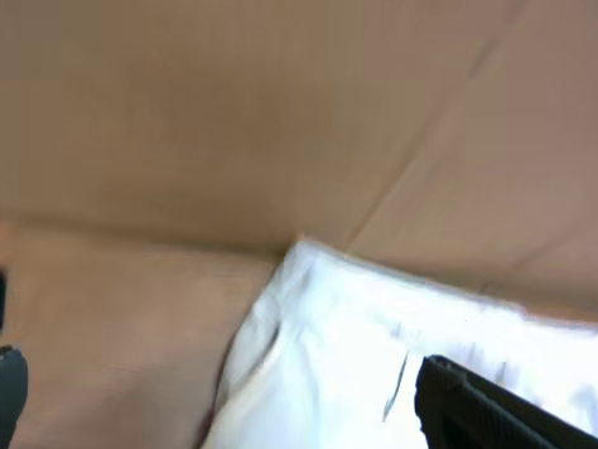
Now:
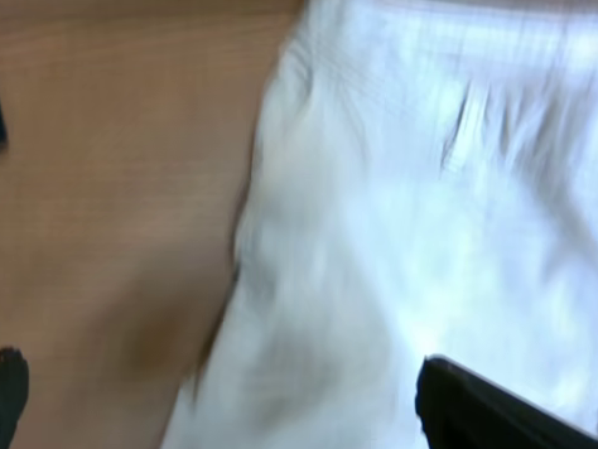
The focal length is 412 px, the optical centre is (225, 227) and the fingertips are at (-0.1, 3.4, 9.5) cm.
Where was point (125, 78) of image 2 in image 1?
[121, 288]
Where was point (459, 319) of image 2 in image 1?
out of view
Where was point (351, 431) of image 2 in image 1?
out of view
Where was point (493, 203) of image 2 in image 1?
out of view
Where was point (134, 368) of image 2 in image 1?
out of view
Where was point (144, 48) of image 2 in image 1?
[143, 266]
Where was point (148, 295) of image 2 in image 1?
out of view
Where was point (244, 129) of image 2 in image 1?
[216, 354]
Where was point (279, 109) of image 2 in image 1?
[249, 344]
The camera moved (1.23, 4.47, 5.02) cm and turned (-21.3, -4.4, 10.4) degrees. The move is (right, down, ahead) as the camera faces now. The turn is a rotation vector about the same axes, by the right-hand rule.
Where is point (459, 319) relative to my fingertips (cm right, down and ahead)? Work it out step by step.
Same point in image 1: out of view, so can't triangulate
Estimated depth ≈ 24.6 cm
Right of the camera ≈ 14.1 cm
Down from the camera ≈ 5.6 cm
From the fingertips = (right, down, depth) - fingertips = (14.1, 5.6, 24.6) - (-0.1, 3.4, 9.5) = (14.2, 2.2, 15.1) cm
Between the fingers? no
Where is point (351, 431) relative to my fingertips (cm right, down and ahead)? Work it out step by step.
Same point in image 1: out of view, so can't triangulate
Estimated depth ≈ 23.7 cm
Right of the camera ≈ 7.3 cm
Down from the camera ≈ 11.9 cm
From the fingertips = (right, down, depth) - fingertips = (7.3, 11.9, 23.7) - (-0.1, 3.4, 9.5) = (7.4, 8.5, 14.2) cm
Between the fingers? no
